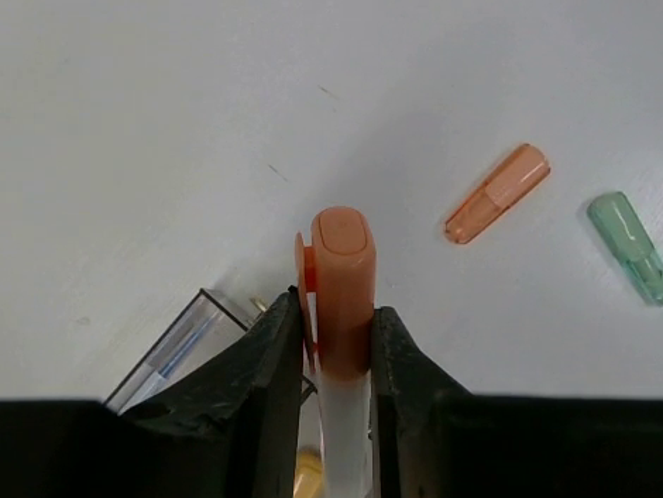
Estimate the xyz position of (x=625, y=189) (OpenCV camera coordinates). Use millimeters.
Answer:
(207, -42, 378)

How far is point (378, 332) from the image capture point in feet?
0.393

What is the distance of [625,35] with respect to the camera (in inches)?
15.29

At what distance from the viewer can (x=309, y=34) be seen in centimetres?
37.7

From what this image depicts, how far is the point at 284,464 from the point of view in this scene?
0.300 ft

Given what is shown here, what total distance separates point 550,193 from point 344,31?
0.180 metres

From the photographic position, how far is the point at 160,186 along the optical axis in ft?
1.189

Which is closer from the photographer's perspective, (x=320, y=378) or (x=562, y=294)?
(x=320, y=378)

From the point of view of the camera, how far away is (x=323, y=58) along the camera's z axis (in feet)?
1.232

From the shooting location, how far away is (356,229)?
12.8 centimetres

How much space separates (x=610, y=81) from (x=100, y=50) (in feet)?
1.149

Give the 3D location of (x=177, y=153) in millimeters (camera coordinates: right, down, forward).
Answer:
(-100, -62, 365)

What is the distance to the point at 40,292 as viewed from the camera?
353 millimetres

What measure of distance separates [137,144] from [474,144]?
22.3 cm

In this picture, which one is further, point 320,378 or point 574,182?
point 574,182

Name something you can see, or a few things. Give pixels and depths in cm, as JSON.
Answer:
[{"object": "orange cap", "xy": [340, 280], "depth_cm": 12.4}]

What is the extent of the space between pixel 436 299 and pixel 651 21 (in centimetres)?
25.9

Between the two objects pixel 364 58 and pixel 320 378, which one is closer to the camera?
pixel 320 378
